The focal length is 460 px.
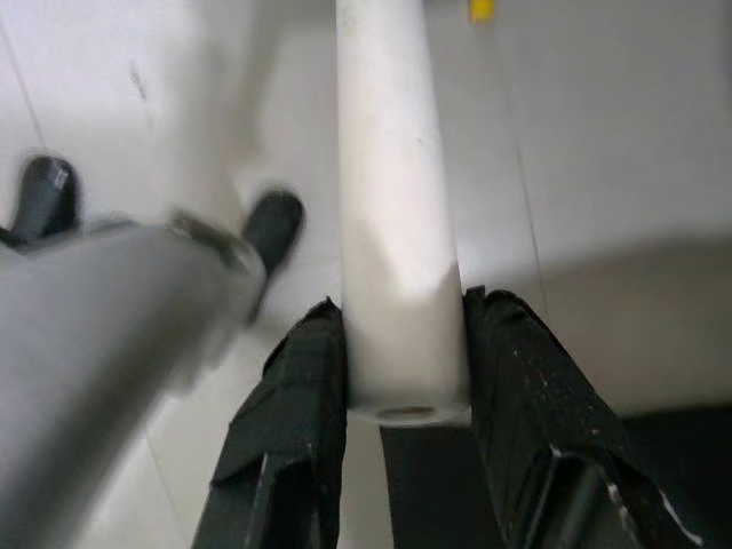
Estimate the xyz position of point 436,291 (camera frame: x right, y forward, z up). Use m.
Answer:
(0.014, 0.093, -0.004)

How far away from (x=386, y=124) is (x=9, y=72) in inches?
27.22

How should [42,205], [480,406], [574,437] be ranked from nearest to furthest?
[574,437] < [480,406] < [42,205]

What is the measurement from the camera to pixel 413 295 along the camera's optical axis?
0.09 metres

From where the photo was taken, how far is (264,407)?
0.07 metres

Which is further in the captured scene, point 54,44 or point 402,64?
point 54,44

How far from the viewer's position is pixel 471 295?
0.10m

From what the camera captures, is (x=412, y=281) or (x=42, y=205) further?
(x=42, y=205)

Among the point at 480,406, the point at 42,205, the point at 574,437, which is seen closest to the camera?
the point at 574,437

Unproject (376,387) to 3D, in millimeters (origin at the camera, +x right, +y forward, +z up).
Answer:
(2, 87, -22)

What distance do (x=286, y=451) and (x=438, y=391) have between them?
1.35 inches

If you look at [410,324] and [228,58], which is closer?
[410,324]

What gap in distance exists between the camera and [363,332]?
9.1 cm

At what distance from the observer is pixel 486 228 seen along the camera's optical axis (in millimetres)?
643

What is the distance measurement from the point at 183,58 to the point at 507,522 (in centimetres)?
64.9

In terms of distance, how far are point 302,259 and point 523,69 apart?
1.270 ft

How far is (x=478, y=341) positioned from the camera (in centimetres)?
8.8

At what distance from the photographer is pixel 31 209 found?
22.00 inches

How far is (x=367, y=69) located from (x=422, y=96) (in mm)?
15

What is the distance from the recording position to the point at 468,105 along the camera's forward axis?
2.011 ft

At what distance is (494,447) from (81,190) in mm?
672

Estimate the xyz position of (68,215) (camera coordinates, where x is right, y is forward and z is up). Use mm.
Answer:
(-378, 583, 69)

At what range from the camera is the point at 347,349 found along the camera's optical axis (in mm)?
93
